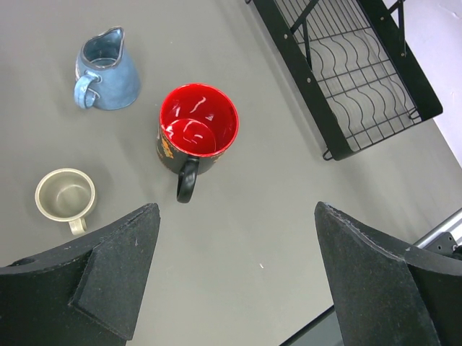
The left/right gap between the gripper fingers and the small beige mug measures 9.5 inches left.
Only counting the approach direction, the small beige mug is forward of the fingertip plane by 5.9 inches.
